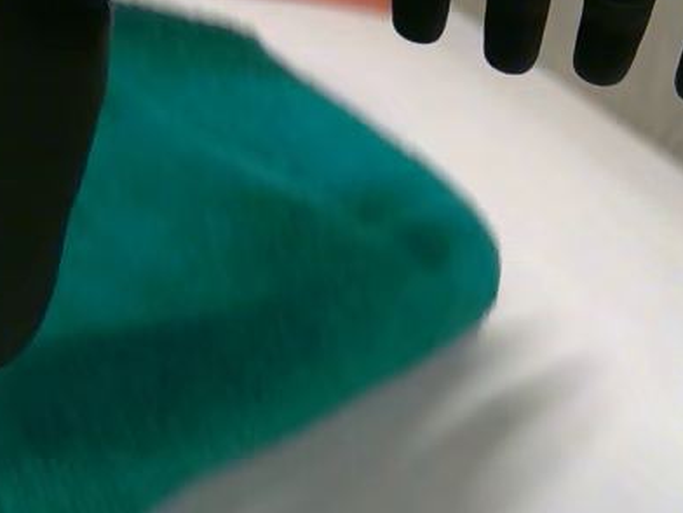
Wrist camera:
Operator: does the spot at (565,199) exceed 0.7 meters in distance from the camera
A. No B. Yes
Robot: A.
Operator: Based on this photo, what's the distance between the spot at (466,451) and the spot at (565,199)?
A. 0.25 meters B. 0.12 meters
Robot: A.
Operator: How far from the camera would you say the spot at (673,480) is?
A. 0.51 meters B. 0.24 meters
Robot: B.
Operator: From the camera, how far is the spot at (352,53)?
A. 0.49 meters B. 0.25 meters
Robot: A.
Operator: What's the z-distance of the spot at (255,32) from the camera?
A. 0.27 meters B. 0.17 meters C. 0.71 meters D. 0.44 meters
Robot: D.
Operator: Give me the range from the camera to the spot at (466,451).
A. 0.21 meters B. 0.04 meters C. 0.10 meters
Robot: A.
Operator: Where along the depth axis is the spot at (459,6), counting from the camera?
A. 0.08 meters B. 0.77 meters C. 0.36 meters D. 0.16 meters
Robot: B.
